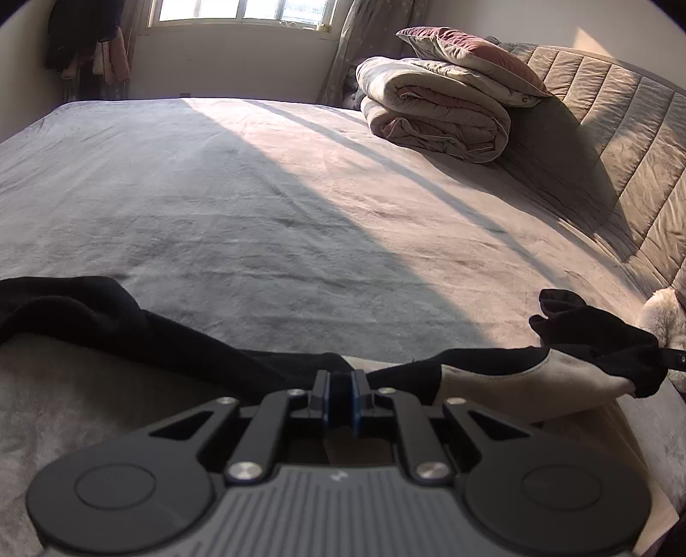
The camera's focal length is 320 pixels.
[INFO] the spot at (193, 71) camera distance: 167 cm.
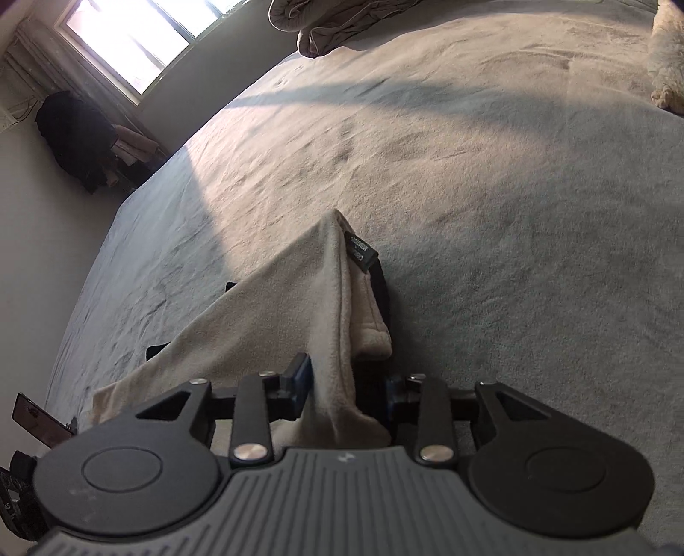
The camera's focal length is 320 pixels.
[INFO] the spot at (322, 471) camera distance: 5 cm.
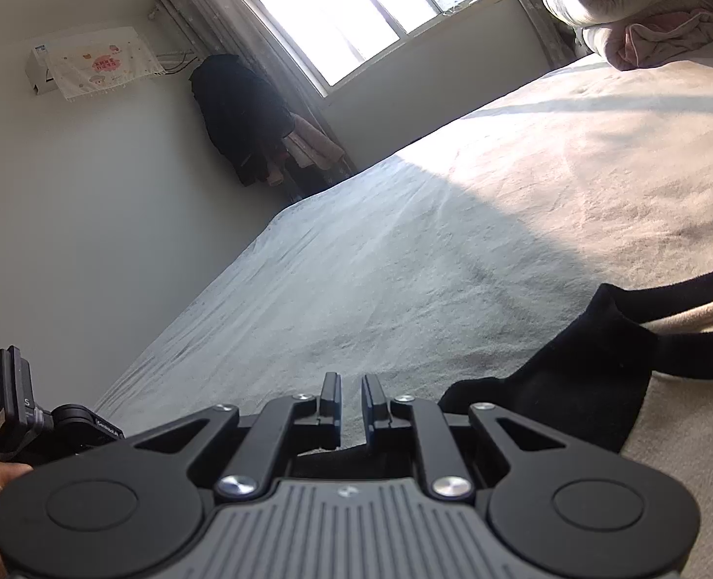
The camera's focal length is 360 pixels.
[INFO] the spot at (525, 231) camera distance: 28 cm.
